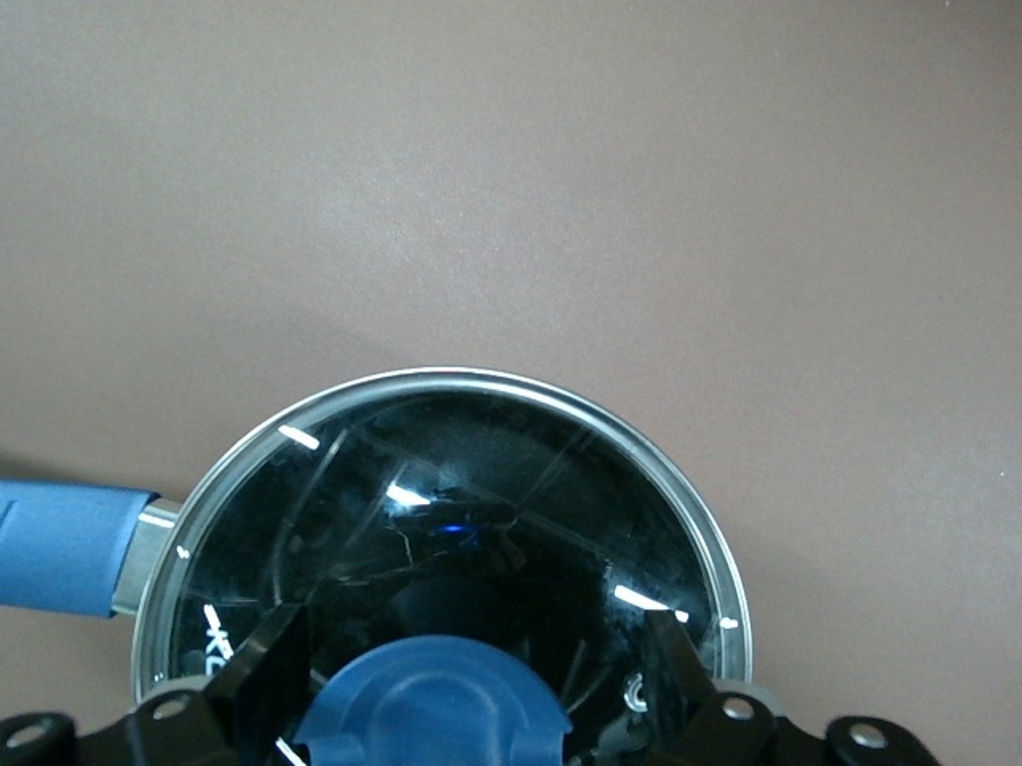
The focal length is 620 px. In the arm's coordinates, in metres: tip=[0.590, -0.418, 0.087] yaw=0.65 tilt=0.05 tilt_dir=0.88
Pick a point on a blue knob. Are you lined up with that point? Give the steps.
Blue knob: pixel (436, 701)
Spot straight below the gripper: (477, 623)
Offset right in the picture ≈ -0.008 m
Offset up in the picture ≈ -0.001 m
Picture right, in the arm's axes = (cos(yaw), sin(yaw)) = (cos(0.65), sin(0.65)) = (0.796, 0.605)
Picture up, in the arm's axes = (-sin(yaw), cos(yaw)) = (-0.605, 0.796)
Move = offset right × picture right + offset up × picture up = -0.008 × (0.796, 0.605) + (-0.001) × (-0.605, 0.796) = (-0.006, -0.006) m
Goal = tip + move = (0.590, -0.418) + (-0.006, -0.006) = (0.584, -0.424) m
Length of the move = √((-0.006)² + (-0.006)²) = 0.008 m
Lined up (within 0.02 m)? 0.008 < 0.02, so yes
